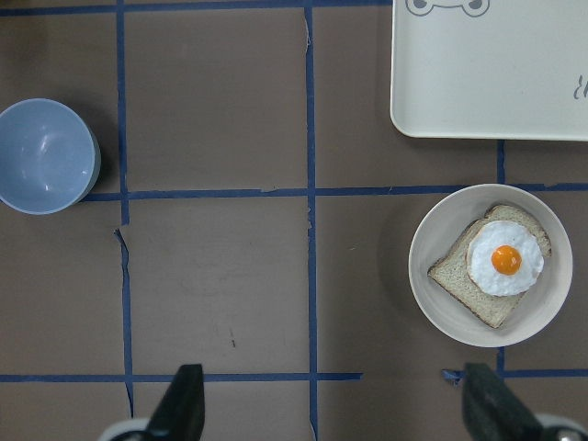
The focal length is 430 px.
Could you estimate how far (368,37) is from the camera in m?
0.54

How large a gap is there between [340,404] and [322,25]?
0.48 m

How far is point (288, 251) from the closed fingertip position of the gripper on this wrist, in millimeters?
386

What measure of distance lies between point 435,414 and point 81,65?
0.64 meters

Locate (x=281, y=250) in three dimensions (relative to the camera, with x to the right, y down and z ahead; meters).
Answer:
(-0.019, 0.036, 0.545)

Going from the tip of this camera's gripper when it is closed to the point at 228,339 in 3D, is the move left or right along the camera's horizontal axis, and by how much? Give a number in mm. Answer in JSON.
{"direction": "left", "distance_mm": 100}

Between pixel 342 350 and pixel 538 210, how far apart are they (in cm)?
29.7

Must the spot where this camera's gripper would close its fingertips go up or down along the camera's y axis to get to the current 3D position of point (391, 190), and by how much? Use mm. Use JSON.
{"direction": "up", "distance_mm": 98}

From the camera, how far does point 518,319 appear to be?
52.9 centimetres

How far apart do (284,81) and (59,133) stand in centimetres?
29.0

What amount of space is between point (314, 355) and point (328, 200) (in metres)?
0.20

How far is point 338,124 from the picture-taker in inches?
21.23

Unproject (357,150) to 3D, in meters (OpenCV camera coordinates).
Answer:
(0.078, -0.091, 0.540)

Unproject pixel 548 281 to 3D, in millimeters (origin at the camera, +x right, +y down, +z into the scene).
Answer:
(311, 73, 526)

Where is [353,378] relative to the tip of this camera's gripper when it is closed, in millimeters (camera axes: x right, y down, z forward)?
(60, 144, 387)

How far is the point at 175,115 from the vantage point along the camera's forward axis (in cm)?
54.2

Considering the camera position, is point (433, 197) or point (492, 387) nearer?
point (492, 387)

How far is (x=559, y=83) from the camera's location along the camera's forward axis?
1.746 ft

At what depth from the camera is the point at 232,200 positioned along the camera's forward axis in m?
0.54

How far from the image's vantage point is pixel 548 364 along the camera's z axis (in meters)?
0.54

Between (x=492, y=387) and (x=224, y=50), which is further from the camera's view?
(x=224, y=50)

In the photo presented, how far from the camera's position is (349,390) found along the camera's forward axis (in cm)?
54.8

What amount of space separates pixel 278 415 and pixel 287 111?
15.37 inches

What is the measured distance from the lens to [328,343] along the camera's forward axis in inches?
21.52
